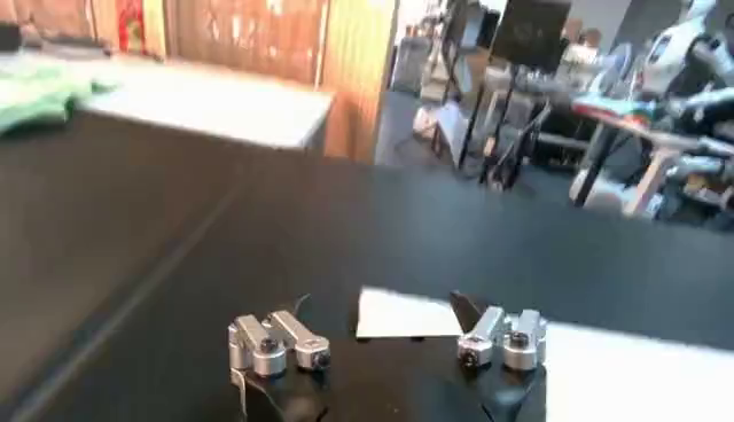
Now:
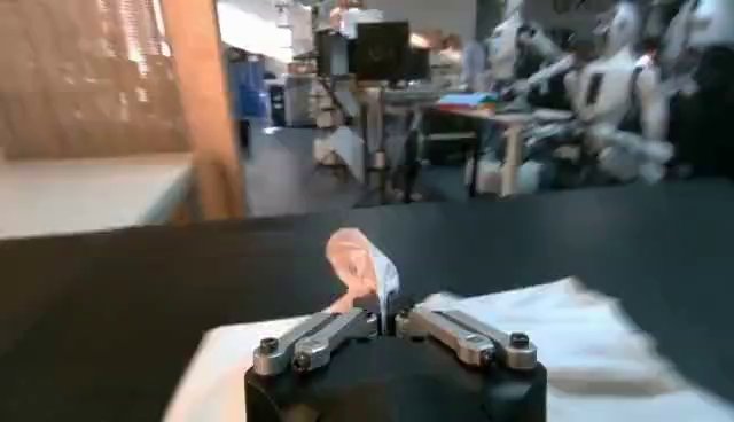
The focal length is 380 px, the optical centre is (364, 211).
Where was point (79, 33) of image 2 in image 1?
out of view
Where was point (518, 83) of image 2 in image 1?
[674, 100]
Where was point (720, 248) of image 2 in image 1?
out of view
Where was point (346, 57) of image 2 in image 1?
[479, 30]
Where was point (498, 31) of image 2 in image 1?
[666, 35]
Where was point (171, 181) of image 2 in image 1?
[321, 112]
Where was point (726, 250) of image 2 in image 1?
out of view
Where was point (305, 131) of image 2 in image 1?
[406, 97]
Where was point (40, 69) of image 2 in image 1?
out of view
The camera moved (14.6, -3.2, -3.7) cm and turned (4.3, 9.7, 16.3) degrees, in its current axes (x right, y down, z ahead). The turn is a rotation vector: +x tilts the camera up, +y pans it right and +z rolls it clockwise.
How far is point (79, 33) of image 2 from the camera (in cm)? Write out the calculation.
Match in image 1: out of view, so can't triangulate
Depth by eye ~ 112.2 cm
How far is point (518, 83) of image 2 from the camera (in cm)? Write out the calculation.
Match in image 1: (674, 100)
Lens distortion: small
Without the rotation = (674, 100) rotated by (-4.3, -9.7, -16.3) degrees = (541, 76)
Parallax in x = 541 - 518 = 23 px
Pixels from centre = 541 - 364 = 177 px
Depth = (focal length * move right - pixels from centre * move ahead) / parallax = (380 * 14.6 - 177 * (-3.7)) / 23 = (5548 - (-654.9)) / 23 = 6202.9 / 23 = 269.7 cm
